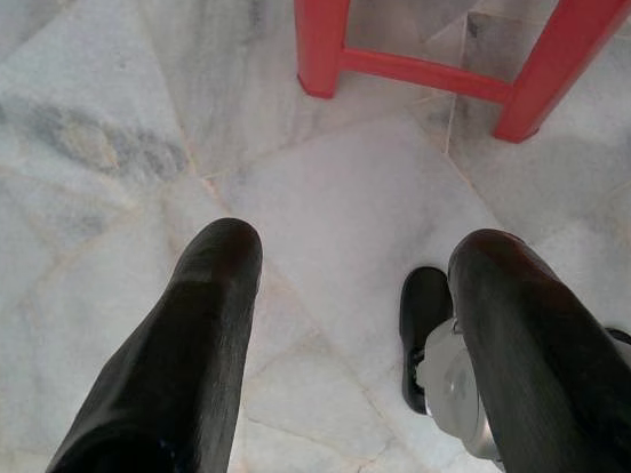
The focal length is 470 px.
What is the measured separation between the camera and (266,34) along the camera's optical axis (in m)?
0.68

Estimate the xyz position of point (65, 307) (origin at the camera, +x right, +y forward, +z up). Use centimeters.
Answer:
(-37.6, 69.7, -10.7)

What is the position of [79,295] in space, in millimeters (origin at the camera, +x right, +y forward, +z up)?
(-355, 696, -88)

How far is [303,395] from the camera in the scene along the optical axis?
654 millimetres

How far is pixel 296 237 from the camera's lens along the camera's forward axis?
0.66 metres

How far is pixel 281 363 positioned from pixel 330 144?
0.32 m

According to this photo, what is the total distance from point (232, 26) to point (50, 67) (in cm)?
29.4

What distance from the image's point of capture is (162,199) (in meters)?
0.69

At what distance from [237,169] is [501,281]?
0.62m

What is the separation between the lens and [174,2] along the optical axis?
0.70 metres

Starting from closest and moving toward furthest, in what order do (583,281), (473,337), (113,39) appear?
(473,337), (583,281), (113,39)

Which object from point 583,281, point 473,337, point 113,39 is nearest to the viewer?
point 473,337

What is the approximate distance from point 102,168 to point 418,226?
1.571 ft

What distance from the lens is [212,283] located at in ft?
0.25

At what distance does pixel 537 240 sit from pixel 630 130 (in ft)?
0.66

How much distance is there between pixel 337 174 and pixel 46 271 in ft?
1.52

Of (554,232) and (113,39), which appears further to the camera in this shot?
(113,39)

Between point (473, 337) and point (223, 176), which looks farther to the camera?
point (223, 176)

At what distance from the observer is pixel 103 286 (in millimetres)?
692

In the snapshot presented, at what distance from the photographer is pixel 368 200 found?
0.66 metres

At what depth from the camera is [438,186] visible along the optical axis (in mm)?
648

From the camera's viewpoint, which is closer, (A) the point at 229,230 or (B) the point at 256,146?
(A) the point at 229,230

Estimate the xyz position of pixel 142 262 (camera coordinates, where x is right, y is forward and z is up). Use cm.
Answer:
(-25.7, 68.7, -3.8)
